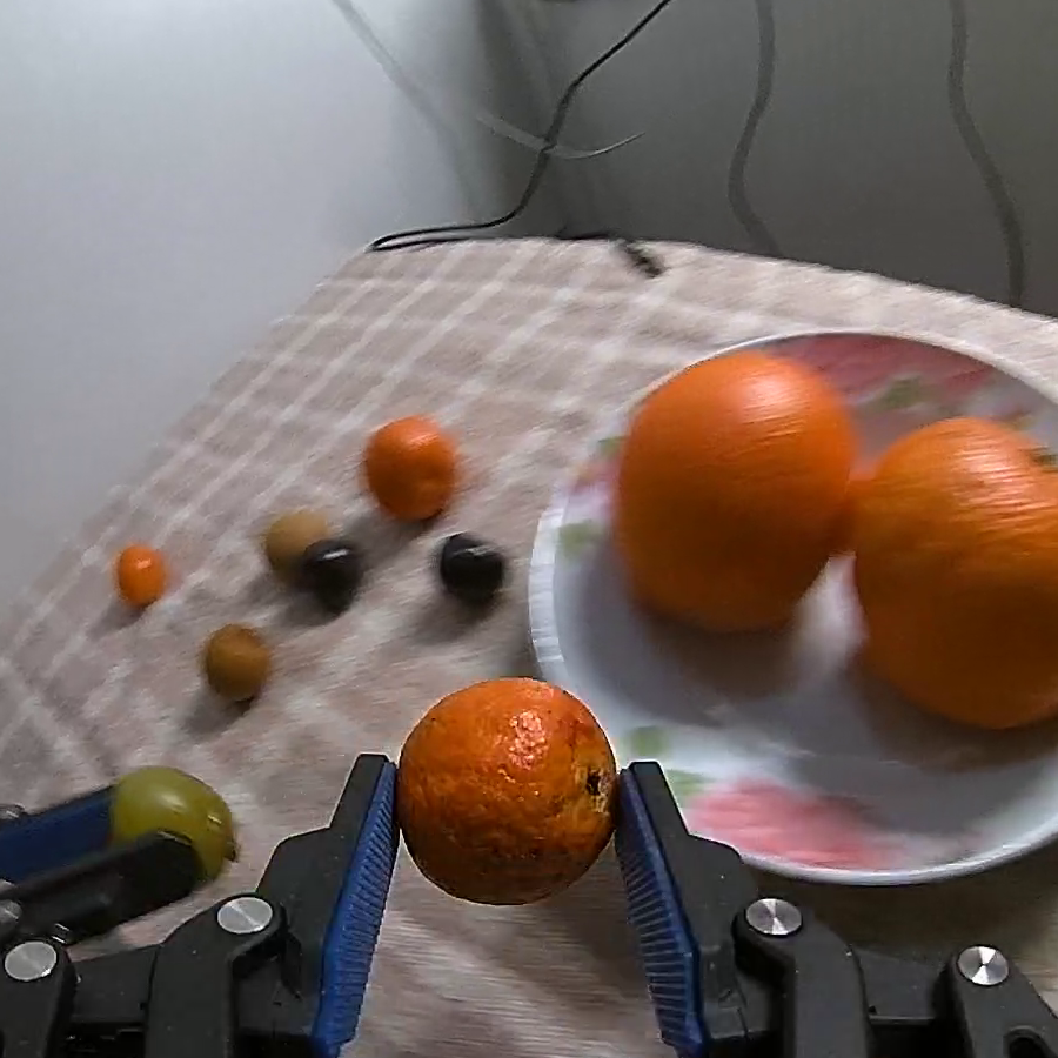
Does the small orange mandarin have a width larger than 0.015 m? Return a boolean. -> true
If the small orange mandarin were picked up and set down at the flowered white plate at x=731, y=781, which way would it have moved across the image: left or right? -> right
